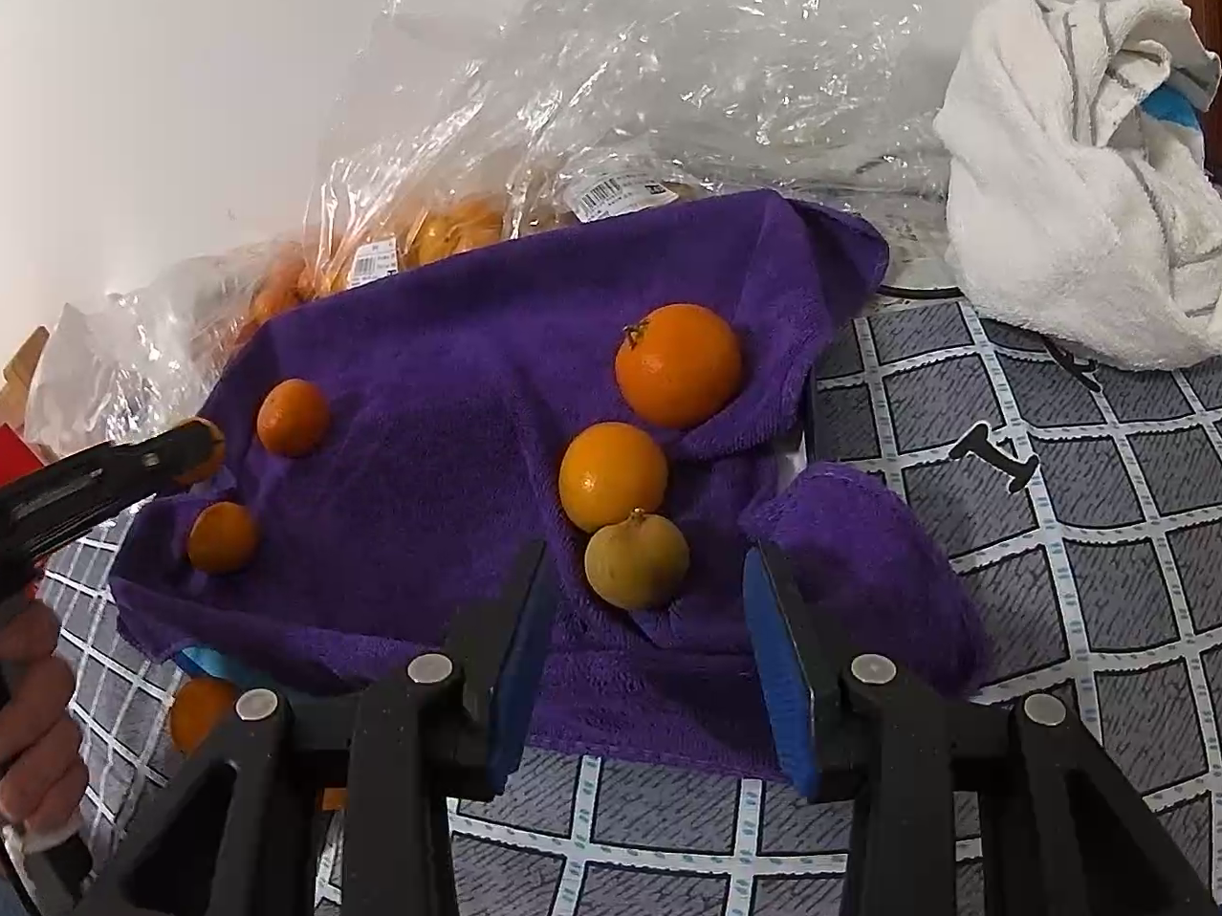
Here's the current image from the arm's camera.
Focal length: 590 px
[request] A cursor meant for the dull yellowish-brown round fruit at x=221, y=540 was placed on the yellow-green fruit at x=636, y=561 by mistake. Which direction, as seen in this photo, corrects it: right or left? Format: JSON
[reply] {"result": "left"}
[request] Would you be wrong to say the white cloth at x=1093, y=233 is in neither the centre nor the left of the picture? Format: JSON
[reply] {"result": "no"}
